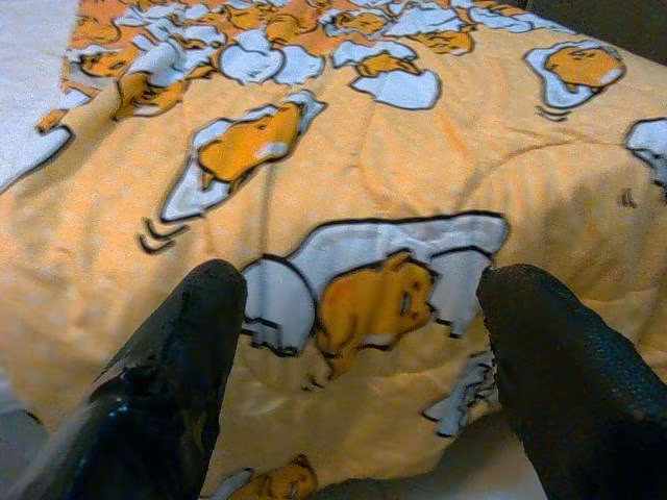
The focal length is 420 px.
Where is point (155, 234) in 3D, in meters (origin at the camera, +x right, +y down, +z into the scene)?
(-0.154, -0.011, 0.366)

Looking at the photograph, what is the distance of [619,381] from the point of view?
0.200 ft

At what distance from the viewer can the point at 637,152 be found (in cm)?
51.6

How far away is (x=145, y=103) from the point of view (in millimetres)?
527

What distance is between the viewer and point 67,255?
36.6 cm

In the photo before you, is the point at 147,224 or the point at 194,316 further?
the point at 147,224

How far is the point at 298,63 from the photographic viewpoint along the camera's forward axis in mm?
637

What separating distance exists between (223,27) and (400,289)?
0.635 metres

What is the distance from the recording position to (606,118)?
1.808ft

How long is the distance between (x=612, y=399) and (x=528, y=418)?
0.95 inches

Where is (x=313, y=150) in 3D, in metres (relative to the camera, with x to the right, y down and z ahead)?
(-0.021, -0.102, 0.446)

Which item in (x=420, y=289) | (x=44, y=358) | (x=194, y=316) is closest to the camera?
(x=194, y=316)

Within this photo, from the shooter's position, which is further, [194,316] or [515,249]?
[515,249]

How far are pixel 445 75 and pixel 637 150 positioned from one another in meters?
0.268

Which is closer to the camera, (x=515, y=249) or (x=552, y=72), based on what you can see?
(x=515, y=249)

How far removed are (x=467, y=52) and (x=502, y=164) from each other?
0.311 m

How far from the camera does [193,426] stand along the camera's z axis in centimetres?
6.6

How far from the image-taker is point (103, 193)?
1.304ft

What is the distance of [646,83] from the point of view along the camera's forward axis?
0.621m

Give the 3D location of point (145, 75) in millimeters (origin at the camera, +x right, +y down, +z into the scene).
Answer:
(-244, -224, 547)

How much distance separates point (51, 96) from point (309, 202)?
1.482 feet

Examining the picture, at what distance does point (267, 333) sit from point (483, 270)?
9.30 inches

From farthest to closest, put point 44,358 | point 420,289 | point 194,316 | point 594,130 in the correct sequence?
point 594,130, point 420,289, point 44,358, point 194,316
